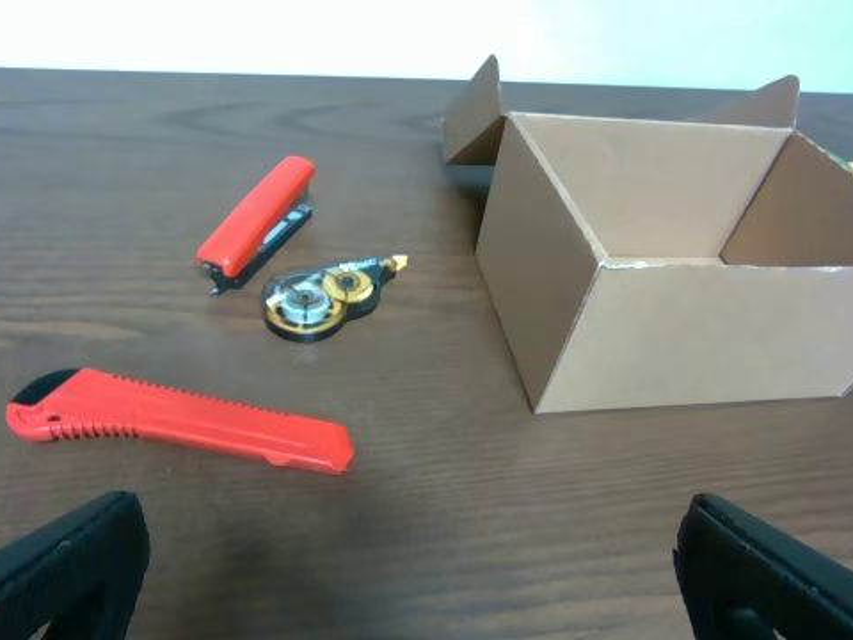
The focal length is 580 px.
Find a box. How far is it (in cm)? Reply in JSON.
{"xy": [709, 274], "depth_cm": 23.8}
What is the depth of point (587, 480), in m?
0.269
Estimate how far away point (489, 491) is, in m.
0.259
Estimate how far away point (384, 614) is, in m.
0.216
